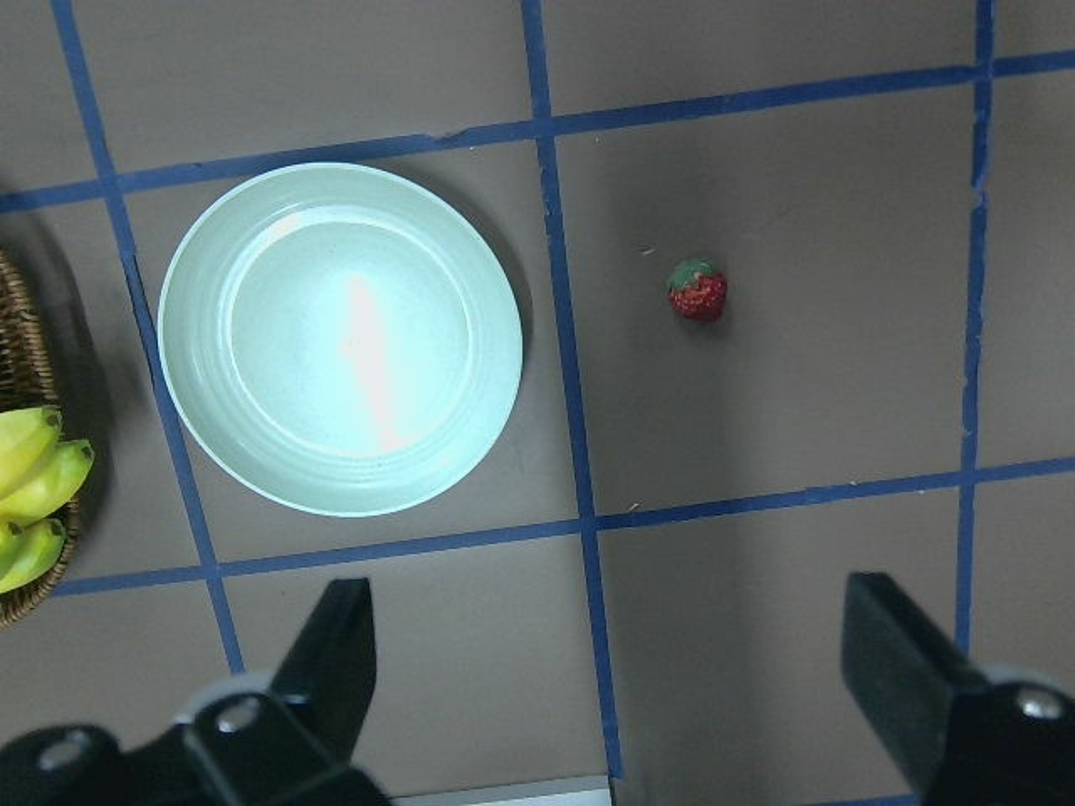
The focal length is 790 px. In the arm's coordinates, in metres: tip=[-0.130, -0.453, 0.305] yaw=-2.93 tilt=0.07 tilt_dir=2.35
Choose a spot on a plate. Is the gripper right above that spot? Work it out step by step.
Plate: at (341, 334)
Going straight down, the gripper lands at: (560, 327)
Offset right in the image ≈ -0.125 m
Offset up in the image ≈ 0.000 m
Image right, in the arm's axes = (cos(yaw), sin(yaw)) = (cos(-2.93), sin(-2.93)) = (-0.978, -0.210)
Image up, in the arm's axes = (-sin(yaw), cos(yaw)) = (0.210, -0.978)
Move = offset right × image right + offset up × image up = -0.125 × (-0.978, -0.210) + 0.000 × (0.210, -0.978) = (0.122, 0.026) m
Target = tip + move = (-0.130, -0.453) + (0.122, 0.026) = (-0.008, -0.427) m
Length of the move = √(0.122² + 0.026²) = 0.125 m
Lined up (within 0.02 m)? 0.125 ≥ 0.02, so no
